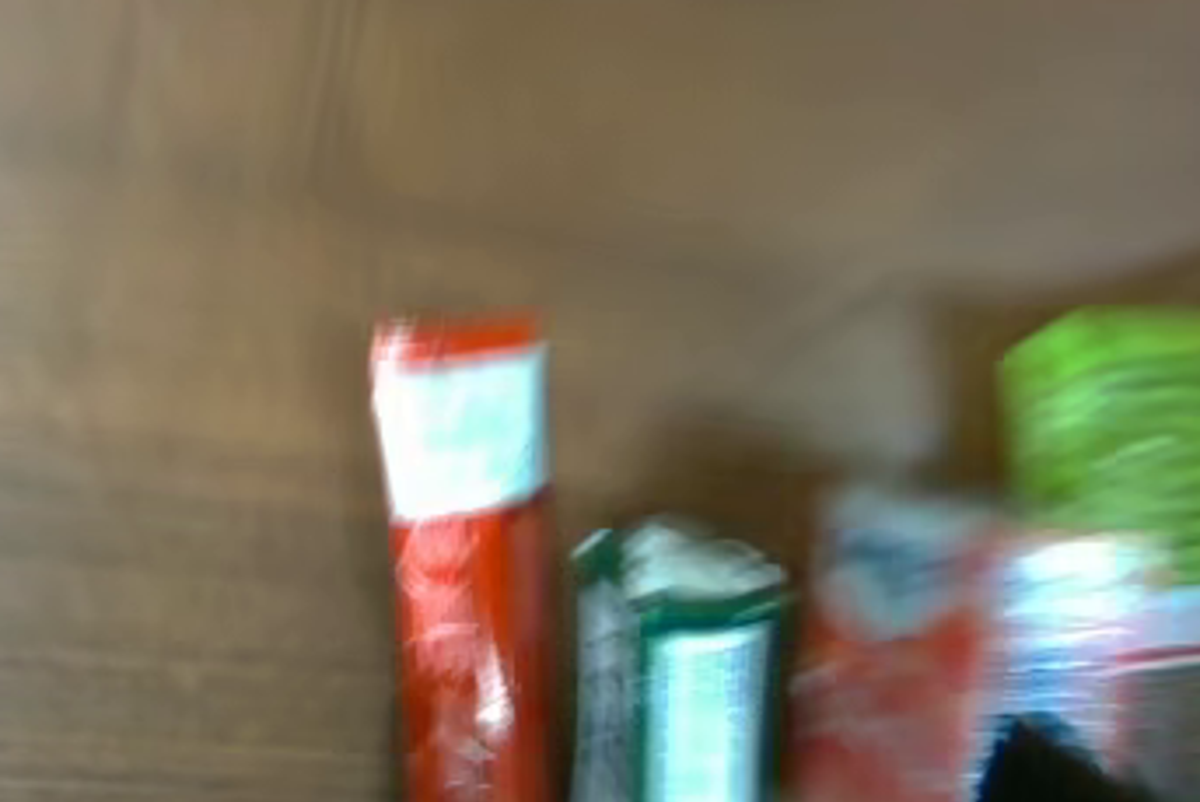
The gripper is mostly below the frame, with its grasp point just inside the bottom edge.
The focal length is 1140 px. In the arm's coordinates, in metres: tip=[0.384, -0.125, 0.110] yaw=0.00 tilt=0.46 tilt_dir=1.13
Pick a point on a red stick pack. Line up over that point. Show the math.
Red stick pack: pixel (456, 372)
Where the gripper would land: (304, 531)
Gap right in the picture: about 0.028 m
Gap up in the picture: about 0.030 m
Picture right, in the arm's axes = (cos(yaw), sin(yaw)) = (cos(0.00), sin(0.00)) = (1.000, 0.000)
Picture up, in the arm's axes = (-sin(yaw), cos(yaw)) = (0.000, 1.000)
Move = gap right * picture right + gap up * picture up = 0.028 * (1.000, 0.000) + 0.030 * (0.000, 1.000) = (0.028, 0.030) m
Target = tip + move = (0.384, -0.125) + (0.028, 0.030) = (0.412, -0.095) m
Length of the move = sqrt(0.028^2 + 0.030^2) = 0.041 m
Lined up to begin with (within 0.02 m)? 0.041 >= 0.02, so no
